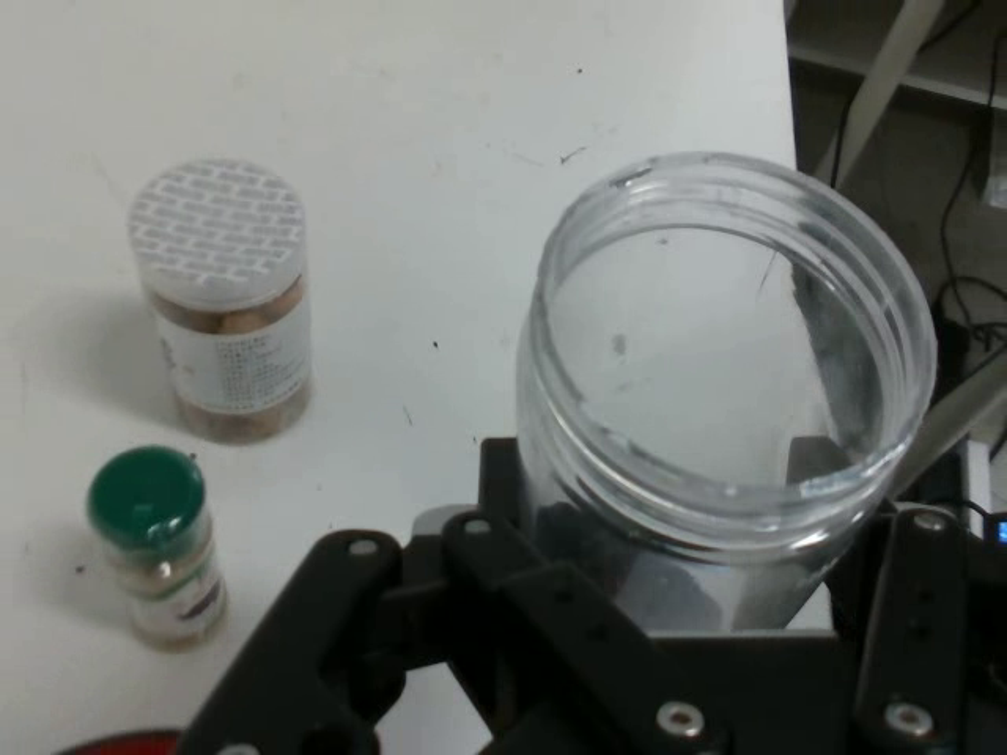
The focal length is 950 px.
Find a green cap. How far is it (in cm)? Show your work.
Position in the image: (145, 496)
Endpoints: (142, 550), (149, 448)
Size in the image = √((149 − 142)² + (550 − 448)²) = 102 px
True size ≈ 3.5 cm
Depth = focal length × true size / size in the image = 950 × 3.5 / 102 = 32.6 cm
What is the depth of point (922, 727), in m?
0.10
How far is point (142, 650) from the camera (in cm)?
38.8
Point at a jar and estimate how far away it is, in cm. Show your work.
Position in the image: (214, 224)
Endpoints: (152, 304), (306, 296)
Size in the image = √((306 − 152)² + (304 − 296)²) = 154 px
True size ≈ 5.7 cm
Depth = focal length × true size / size in the image = 950 × 5.7 / 154 = 35.2 cm
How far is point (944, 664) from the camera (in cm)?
10.6
